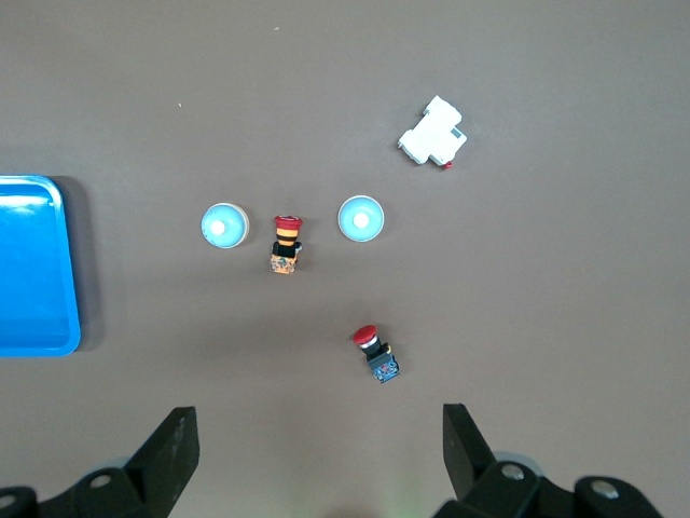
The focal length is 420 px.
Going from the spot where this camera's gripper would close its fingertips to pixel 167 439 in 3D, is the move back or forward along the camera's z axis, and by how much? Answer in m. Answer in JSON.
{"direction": "back", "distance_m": 0.039}

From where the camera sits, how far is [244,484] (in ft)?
2.193

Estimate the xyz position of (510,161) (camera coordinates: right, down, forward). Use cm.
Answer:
(22.3, -13.6, 56.7)

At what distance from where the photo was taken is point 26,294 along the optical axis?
0.626 metres

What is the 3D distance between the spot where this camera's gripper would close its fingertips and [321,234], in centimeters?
44.4

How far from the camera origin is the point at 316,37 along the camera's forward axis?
551 millimetres

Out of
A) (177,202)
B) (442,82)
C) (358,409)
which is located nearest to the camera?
(442,82)

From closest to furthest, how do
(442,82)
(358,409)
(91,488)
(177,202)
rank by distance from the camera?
1. (91,488)
2. (442,82)
3. (177,202)
4. (358,409)

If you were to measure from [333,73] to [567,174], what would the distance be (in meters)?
0.346

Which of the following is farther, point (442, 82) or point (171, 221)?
point (171, 221)

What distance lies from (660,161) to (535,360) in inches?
12.69

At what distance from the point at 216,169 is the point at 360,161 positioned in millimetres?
204

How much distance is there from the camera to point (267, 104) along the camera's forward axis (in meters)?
0.568

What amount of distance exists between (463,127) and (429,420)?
431mm

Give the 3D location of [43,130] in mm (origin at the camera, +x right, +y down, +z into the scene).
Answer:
(-431, -186, 587)

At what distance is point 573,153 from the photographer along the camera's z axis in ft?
1.842

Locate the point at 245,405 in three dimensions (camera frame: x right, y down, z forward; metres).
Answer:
(-0.158, 0.224, 0.644)

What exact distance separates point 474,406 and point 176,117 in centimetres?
60.4

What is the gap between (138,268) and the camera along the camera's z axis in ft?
2.016

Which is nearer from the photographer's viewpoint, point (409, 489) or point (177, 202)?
point (177, 202)

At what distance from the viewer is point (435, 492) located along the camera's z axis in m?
0.657

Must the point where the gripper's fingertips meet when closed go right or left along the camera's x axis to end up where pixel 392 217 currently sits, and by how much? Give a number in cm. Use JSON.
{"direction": "right", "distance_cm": 7.5}

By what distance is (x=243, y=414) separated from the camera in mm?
648

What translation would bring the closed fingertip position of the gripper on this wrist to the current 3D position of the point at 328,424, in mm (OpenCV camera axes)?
(-19, 194, 481)

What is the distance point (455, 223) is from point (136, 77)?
0.486 meters

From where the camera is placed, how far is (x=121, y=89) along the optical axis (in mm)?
573

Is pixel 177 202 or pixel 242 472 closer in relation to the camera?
pixel 177 202
